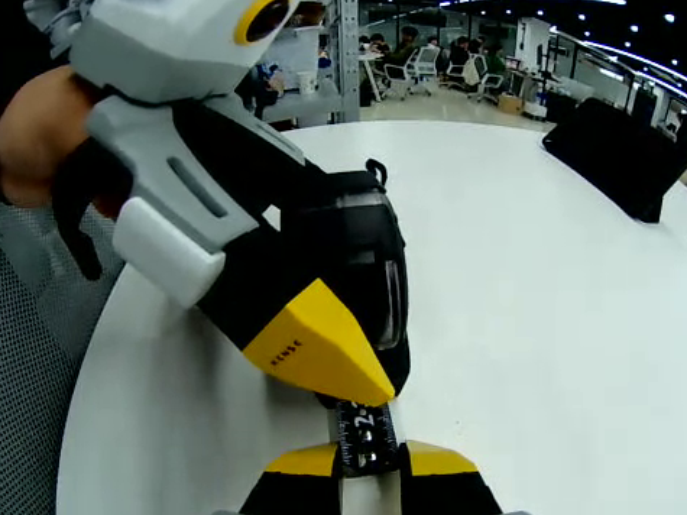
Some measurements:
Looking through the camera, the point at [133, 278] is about 219 mm away.
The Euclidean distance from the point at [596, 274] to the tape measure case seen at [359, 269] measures 215 mm.
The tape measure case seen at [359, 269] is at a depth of 99 mm.
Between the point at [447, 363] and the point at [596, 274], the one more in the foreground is the point at [447, 363].
